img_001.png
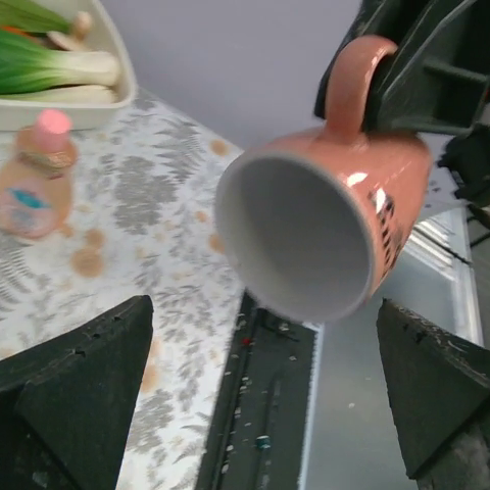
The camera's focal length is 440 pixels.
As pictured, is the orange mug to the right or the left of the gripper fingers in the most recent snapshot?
right
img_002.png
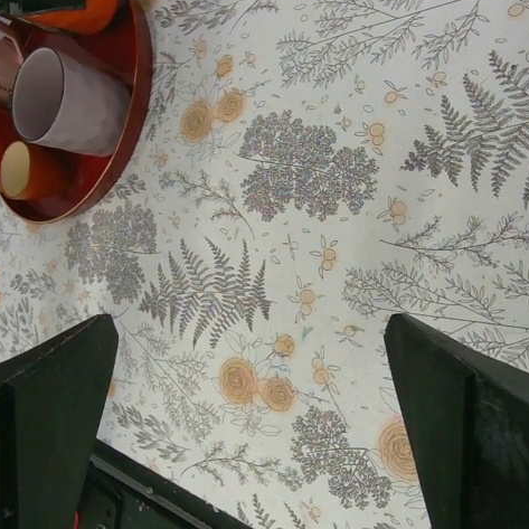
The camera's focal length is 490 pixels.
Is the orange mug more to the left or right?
left
